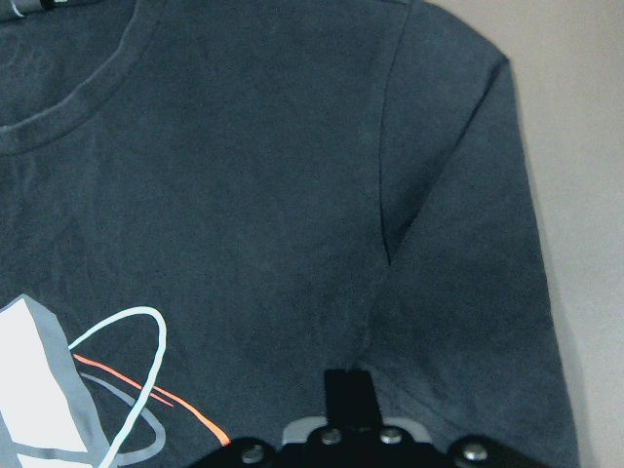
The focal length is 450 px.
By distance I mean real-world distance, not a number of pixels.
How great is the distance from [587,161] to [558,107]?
0.03 meters

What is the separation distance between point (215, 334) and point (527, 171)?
172 millimetres

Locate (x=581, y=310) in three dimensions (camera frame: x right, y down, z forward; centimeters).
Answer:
(12.5, 3.6, 21.0)

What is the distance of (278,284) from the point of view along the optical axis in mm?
220

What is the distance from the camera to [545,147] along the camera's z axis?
0.724ft

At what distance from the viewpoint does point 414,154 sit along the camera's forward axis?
8.65 inches

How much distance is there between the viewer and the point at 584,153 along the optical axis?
8.58 inches

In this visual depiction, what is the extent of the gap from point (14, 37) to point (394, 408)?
27.5 cm

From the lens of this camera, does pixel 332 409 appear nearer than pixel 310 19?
Yes

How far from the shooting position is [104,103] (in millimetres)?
238

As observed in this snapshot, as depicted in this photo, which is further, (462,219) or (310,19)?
(310,19)

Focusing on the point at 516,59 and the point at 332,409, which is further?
the point at 516,59

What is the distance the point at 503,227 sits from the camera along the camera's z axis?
20.2cm

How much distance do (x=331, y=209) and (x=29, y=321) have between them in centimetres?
16.7

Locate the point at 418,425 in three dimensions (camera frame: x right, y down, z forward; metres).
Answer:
(0.029, 0.054, 0.126)

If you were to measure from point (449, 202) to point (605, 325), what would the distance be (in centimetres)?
9.3

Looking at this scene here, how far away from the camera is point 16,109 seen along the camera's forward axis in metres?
0.24

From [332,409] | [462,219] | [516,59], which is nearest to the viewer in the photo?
[332,409]

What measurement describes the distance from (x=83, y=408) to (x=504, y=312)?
0.681 ft

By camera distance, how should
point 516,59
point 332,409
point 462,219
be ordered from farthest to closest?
point 516,59 > point 462,219 > point 332,409

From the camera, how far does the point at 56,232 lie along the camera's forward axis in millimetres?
237

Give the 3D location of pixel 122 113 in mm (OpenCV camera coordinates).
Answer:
(-101, -63, 238)

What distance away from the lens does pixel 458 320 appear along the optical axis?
19.3cm
